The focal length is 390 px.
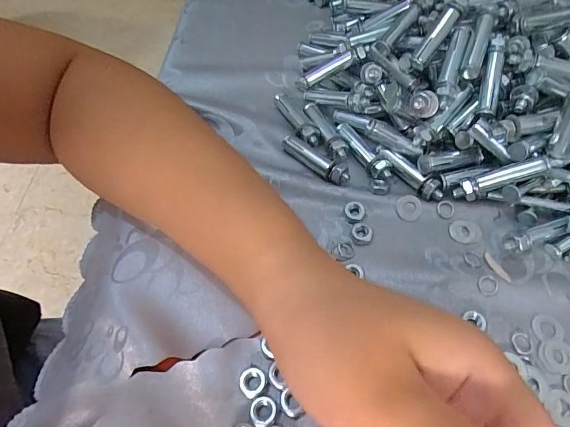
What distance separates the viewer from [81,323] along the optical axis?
227 mm

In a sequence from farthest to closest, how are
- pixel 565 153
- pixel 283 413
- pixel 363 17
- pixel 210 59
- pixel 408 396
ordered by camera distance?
pixel 210 59 > pixel 363 17 > pixel 565 153 > pixel 283 413 > pixel 408 396

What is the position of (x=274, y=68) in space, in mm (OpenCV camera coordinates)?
(-8, -121, 322)

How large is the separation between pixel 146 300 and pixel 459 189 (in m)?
0.198

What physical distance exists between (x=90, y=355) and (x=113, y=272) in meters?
0.046

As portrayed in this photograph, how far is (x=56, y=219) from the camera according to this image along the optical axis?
116.4 centimetres

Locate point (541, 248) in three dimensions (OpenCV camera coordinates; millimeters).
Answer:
(156, 21, 224)

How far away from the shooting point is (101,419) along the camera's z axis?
18.8cm

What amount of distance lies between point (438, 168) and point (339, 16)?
186mm

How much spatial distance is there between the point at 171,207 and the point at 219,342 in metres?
0.074

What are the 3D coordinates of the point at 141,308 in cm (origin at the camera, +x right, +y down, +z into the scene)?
(-7.6, 5.1, 21.7)

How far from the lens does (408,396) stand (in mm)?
107

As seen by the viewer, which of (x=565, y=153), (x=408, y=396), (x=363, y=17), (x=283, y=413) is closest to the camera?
(x=408, y=396)

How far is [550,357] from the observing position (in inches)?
7.61

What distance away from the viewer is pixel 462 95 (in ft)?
0.815

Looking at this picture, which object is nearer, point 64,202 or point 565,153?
point 565,153

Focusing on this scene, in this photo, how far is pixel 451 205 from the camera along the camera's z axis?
0.796 feet

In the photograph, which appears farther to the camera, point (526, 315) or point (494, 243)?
point (494, 243)

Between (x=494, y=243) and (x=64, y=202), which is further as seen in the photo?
(x=64, y=202)

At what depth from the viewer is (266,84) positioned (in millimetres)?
317

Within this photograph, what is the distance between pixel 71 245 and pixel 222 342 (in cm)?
107.1

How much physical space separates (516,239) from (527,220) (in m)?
0.027

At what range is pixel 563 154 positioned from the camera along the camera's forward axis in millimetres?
224
